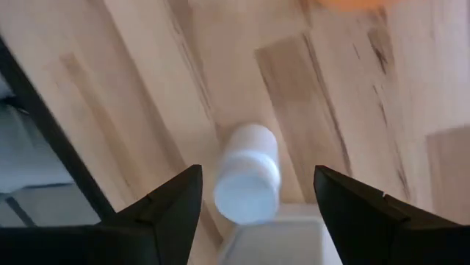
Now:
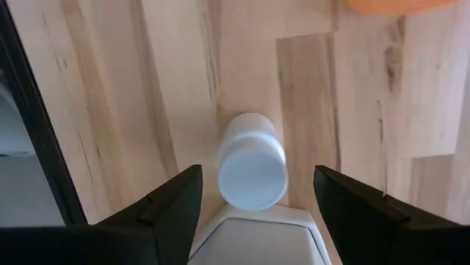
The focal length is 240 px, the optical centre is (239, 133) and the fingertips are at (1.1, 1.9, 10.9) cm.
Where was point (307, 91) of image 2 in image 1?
[296, 92]
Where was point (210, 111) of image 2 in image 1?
[210, 130]
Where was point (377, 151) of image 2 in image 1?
[384, 137]
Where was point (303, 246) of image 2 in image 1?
[315, 243]
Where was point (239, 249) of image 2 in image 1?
[255, 253]
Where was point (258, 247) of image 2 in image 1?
[272, 249]
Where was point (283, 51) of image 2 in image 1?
[263, 60]
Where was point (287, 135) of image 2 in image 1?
[286, 137]
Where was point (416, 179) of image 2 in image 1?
[433, 156]
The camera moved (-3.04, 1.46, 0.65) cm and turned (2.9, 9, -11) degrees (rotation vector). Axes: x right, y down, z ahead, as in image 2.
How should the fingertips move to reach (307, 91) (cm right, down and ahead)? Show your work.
Same point in image 1: (296, 92)
Lens distortion: small
Corrected for the turn = (296, 92) rotated by (-2.9, -9, 11) degrees = (263, 113)
Parallax in x = 263 − 307 = -44 px
Pixels from centre = 263 − 239 = 24 px
Depth = (focal length × move right − pixels from centre × move ahead) ÷ parallax = (240 × (-3.04) − 24 × 0.65) ÷ (-44) = (-729.6 − 15.6) ÷ (-44) = -745.2 ÷ (-44) = 16.9 cm
Right of the camera = (x − centre x) × depth ÷ focal length = (307 − 239) × 16.9 ÷ 240 = 4.8 cm
Down from the camera = (y − centre y) × depth ÷ focal length = (91 − 133) × 16.9 ÷ 240 = -3.0 cm
From the fingertips = (right, down, depth) − fingertips = (4.8, -3.0, 16.9) − (1.1, 1.9, 10.9) = (3.7, -4.9, 6.0) cm
Would the fingertips close on that exact spot? no
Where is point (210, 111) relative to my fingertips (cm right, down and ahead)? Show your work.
Same point in image 1: (210, 130)
Lens distortion: small
Corrected for the turn = (210, 130) rotated by (-2.9, -9, 11) degrees = (171, 133)
Parallax in x = 171 − 210 = -39 px
Pixels from centre = 171 − 239 = -68 px
Depth = (focal length × move right − pixels from centre × move ahead) ÷ parallax = (240 × (-3.04) − (-68) × 0.65) ÷ (-39) = (-729.6 − (-44.2)) ÷ (-39) = -685.4 ÷ (-39) = 17.6 cm
Right of the camera = (x − centre x) × depth ÷ focal length = (210 − 239) × 17.6 ÷ 240 = -2.1 cm
Down from the camera = (y − centre y) × depth ÷ focal length = (111 − 133) × 17.6 ÷ 240 = -1.6 cm
From the fingertips = (right, down, depth) − fingertips = (-2.1, -1.6, 17.6) − (1.1, 1.9, 10.9) = (-3.2, -3.5, 6.7) cm
Would the fingertips close on that exact spot? no
